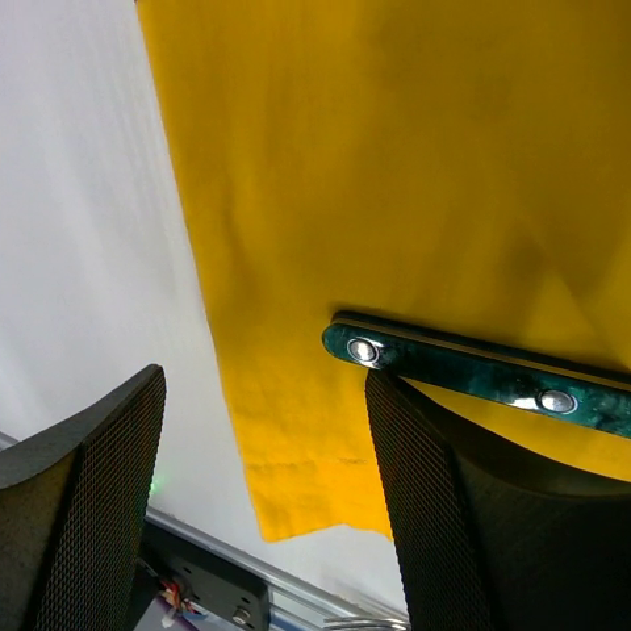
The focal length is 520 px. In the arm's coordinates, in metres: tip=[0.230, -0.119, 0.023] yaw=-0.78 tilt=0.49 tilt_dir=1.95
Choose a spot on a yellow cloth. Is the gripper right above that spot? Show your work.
Yellow cloth: at (468, 167)
Spot straight below the gripper: (269, 373)
Gap right in the image ≈ 0.040 m
Gap up in the image ≈ 0.070 m
Image right, in the arm's axes = (cos(yaw), sin(yaw)) = (cos(-0.78), sin(-0.78)) = (0.711, -0.703)
Image up, in the arm's axes = (-sin(yaw), cos(yaw)) = (0.703, 0.711)
Move = gap right · image right + gap up · image up = 0.040 · (0.711, -0.703) + 0.070 · (0.703, 0.711) = (0.078, 0.022) m
New position = tip + move = (0.230, -0.119) + (0.078, 0.022) = (0.308, -0.097) m
Length of the move = √(0.078² + 0.022²) = 0.081 m
Lined up (within 0.02 m)? 0.081 ≥ 0.02, so no
